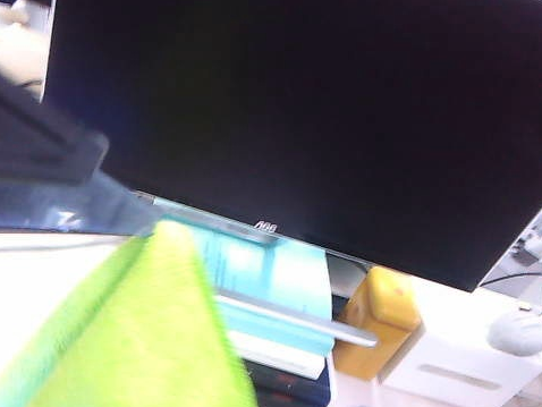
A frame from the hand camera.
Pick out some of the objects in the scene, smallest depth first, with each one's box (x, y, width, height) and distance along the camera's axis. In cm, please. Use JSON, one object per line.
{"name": "silver metal bar", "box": [215, 289, 163, 58], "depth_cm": 62.2}
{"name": "yellow box", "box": [333, 266, 88, 114], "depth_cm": 64.4}
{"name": "light blue book", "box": [188, 224, 145, 132], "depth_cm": 67.8}

